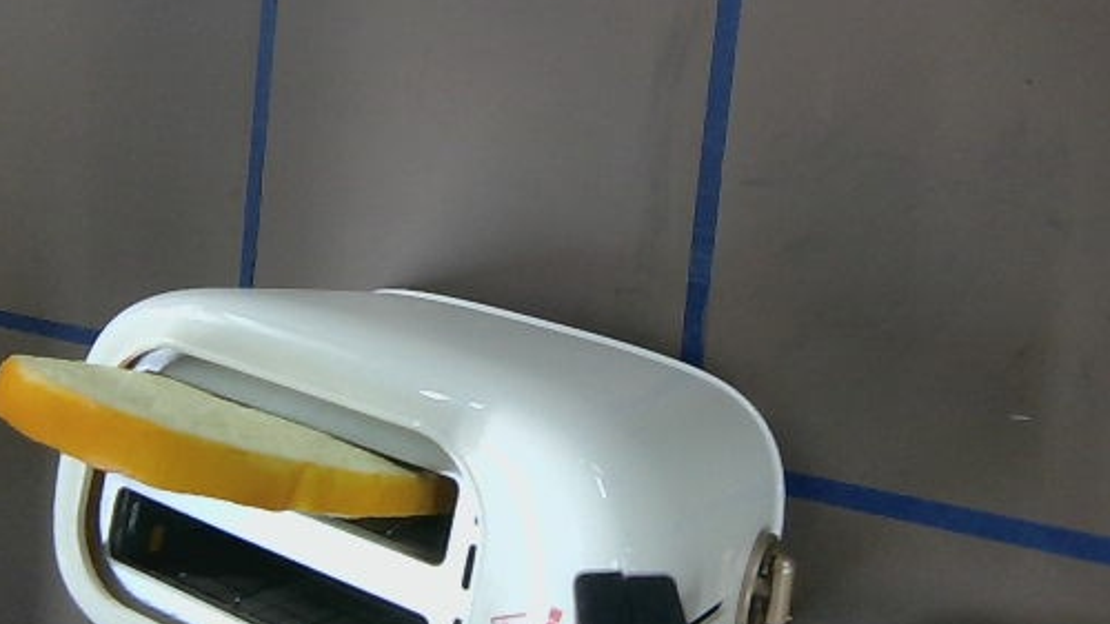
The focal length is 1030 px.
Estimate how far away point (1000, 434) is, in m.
0.381
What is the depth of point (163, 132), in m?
0.567
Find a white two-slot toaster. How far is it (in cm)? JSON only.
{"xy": [596, 454], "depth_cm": 28.2}
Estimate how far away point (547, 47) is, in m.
0.461
